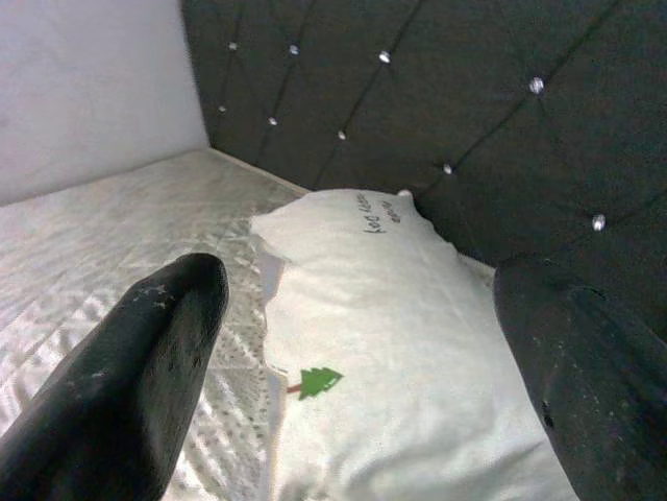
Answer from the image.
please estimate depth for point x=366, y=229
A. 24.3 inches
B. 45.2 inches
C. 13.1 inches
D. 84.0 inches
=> A. 24.3 inches
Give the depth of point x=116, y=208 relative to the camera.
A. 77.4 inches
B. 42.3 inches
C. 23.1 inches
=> B. 42.3 inches
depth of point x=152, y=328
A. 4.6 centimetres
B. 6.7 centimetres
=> B. 6.7 centimetres
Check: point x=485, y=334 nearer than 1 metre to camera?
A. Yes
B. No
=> A. Yes
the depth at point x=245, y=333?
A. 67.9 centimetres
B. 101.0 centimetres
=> A. 67.9 centimetres
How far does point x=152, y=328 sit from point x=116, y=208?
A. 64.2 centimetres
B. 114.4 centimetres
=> B. 114.4 centimetres
